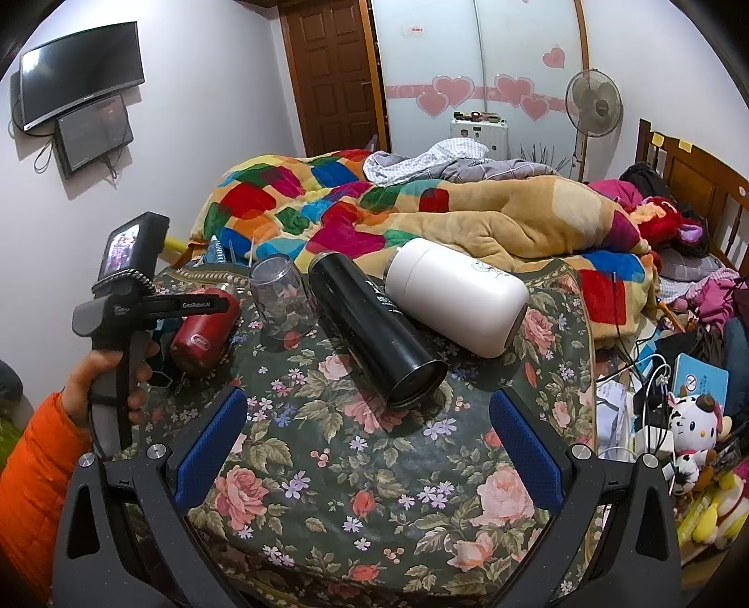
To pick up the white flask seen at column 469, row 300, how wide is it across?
Maybe 0.077 m.
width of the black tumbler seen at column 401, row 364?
Maybe 0.057 m.
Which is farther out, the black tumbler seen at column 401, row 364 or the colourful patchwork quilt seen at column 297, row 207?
Probably the colourful patchwork quilt.
